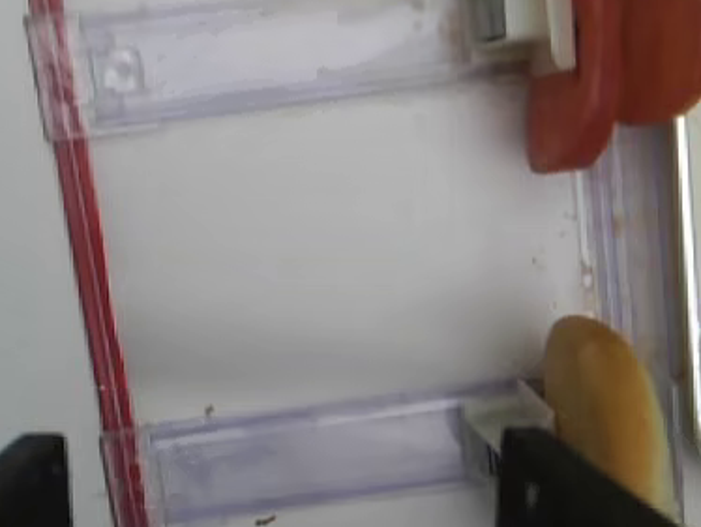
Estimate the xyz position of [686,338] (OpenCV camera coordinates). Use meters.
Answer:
(0.107, 0.024, 0.303)

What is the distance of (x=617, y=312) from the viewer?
1.024 feet

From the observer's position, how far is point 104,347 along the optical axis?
29.8cm

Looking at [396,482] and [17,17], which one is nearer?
[17,17]

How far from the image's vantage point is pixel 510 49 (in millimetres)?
272

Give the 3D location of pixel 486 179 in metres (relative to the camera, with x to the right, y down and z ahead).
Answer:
(0.044, -0.027, 0.302)

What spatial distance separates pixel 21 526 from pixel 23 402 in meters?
0.22

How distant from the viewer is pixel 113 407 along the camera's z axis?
30.1 centimetres

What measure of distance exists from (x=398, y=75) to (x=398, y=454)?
0.412 feet

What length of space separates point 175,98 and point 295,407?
0.11 m

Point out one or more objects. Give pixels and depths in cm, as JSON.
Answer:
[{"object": "tomato slices", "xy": [617, 29], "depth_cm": 25.1}]

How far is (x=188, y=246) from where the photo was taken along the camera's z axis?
29.6 centimetres

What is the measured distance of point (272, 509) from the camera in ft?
1.02

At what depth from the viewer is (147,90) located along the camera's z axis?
28.7 cm

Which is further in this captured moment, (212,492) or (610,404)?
(212,492)

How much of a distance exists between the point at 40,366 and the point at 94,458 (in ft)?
0.12

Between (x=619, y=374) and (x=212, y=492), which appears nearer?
(x=619, y=374)

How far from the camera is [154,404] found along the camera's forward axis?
0.30 metres
